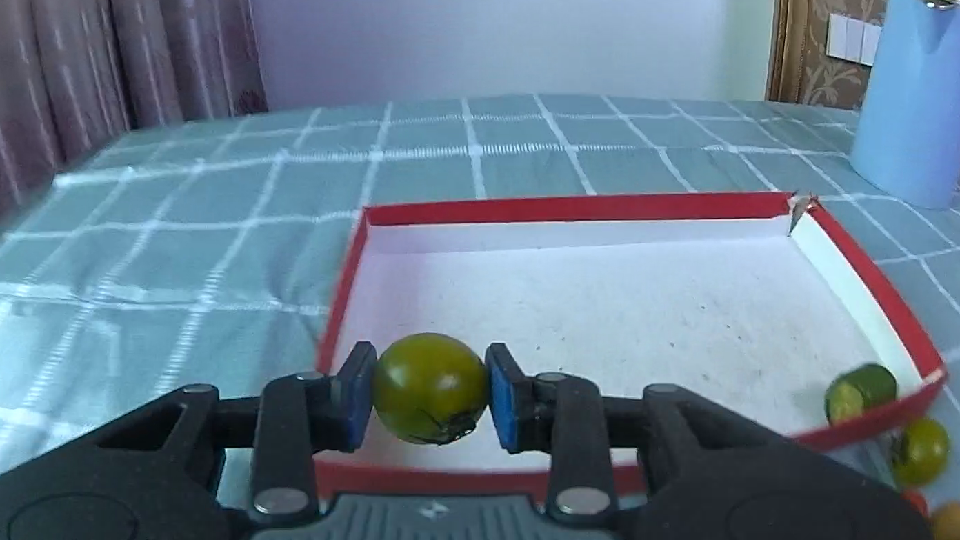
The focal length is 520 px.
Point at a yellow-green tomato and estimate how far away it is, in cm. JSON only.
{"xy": [430, 388], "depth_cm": 12.5}
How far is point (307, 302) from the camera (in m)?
0.29
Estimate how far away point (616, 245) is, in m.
0.32
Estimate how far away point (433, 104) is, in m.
0.59
